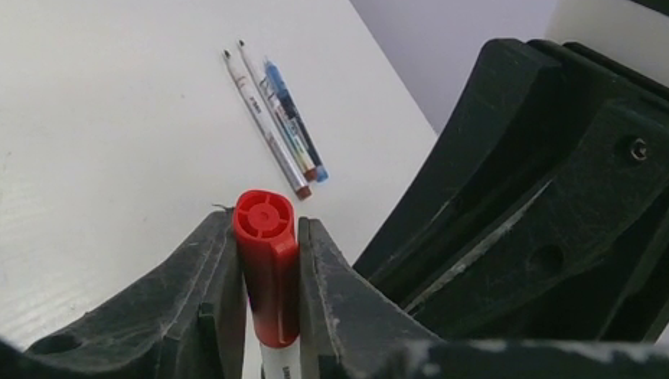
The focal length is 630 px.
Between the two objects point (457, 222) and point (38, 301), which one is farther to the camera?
point (38, 301)

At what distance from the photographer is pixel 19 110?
31.4 cm

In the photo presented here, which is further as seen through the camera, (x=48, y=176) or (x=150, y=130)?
(x=150, y=130)

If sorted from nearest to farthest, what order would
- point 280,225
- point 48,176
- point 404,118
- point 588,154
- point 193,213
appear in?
point 280,225 < point 588,154 < point 48,176 < point 193,213 < point 404,118

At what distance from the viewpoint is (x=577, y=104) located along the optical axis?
6.90 inches

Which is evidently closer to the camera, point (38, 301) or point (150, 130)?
point (38, 301)

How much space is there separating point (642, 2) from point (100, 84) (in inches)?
11.93

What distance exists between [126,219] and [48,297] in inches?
2.68

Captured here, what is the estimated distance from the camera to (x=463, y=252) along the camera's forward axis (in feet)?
0.58

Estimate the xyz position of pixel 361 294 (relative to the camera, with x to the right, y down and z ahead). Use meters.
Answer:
(0.004, 0.015, 0.094)

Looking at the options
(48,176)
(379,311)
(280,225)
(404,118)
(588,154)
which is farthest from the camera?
(404,118)

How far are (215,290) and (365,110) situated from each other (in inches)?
22.10

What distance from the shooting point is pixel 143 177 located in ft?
1.18

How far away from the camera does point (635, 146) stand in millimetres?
152

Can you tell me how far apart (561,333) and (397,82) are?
23.63 inches

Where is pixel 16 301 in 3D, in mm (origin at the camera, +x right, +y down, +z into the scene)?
(-139, 49, 265)

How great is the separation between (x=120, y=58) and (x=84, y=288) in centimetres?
16.8

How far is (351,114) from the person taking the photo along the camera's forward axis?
613mm

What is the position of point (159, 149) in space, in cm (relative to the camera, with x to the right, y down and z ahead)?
(-11.0, -2.5, 38.3)

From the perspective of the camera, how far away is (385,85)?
725mm

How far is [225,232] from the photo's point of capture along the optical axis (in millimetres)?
124

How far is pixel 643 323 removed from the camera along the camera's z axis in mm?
181

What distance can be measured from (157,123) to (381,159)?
0.897ft
